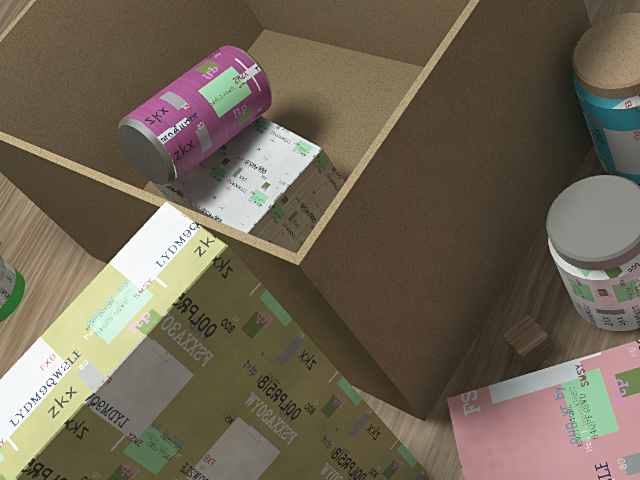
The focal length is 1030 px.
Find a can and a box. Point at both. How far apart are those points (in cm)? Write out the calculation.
Can: at (195, 115), depth: about 82.1 cm
Box: at (262, 185), depth: about 84.9 cm
Difference in the image plane: about 7.5 cm
Depth difference = 84.9 - 82.1 = 2.8 cm
Distance = sqrt(difference in the image plane^2 + depth difference^2) = sqrt(7.5^2 + 2.8^2) = 8.0 cm
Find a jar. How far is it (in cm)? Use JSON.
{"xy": [599, 249], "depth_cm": 65.1}
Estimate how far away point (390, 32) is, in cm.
92.0
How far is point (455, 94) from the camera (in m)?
0.649
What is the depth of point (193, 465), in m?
0.550
